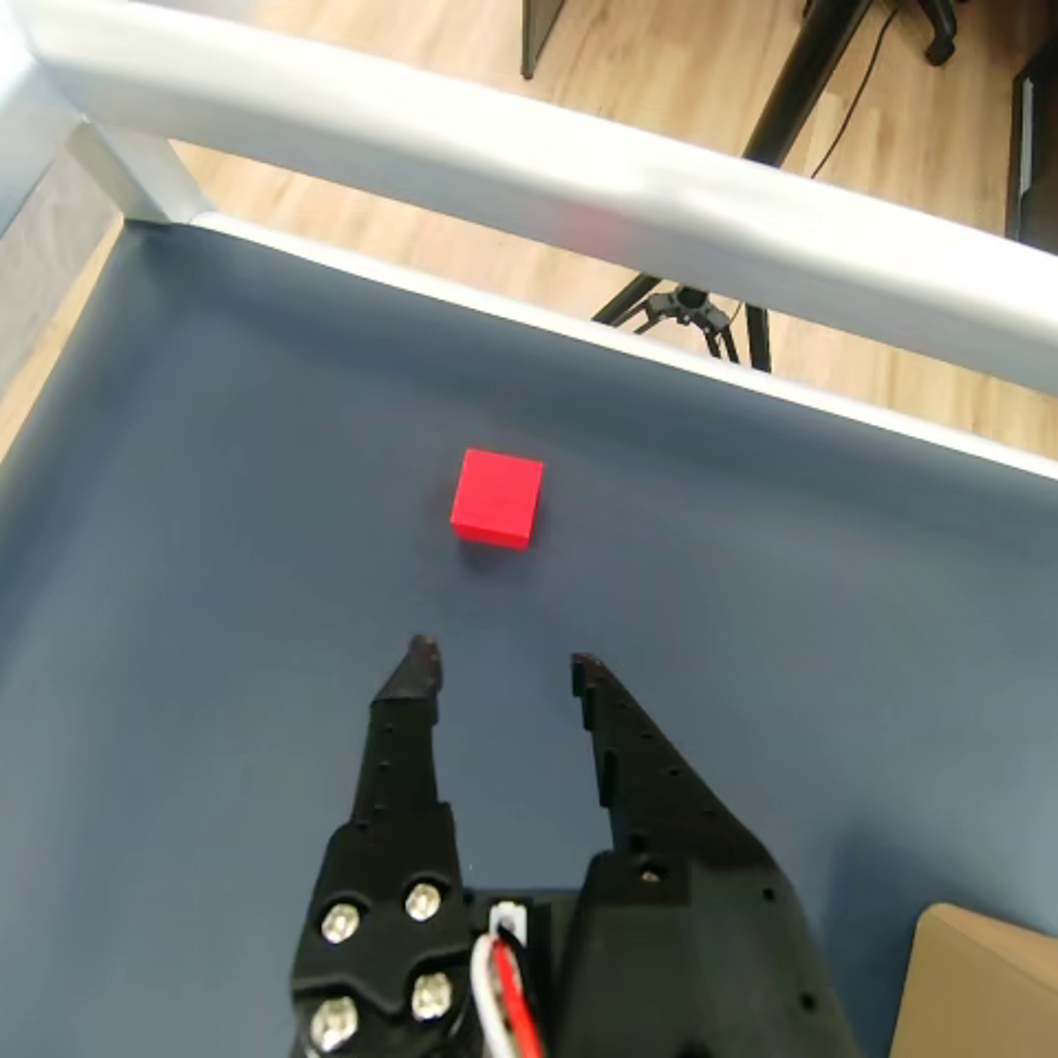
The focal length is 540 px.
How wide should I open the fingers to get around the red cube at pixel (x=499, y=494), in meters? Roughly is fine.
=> 0.03
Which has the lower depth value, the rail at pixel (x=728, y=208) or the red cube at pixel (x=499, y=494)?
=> rail
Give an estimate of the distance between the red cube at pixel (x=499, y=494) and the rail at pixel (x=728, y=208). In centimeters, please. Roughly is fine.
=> 12
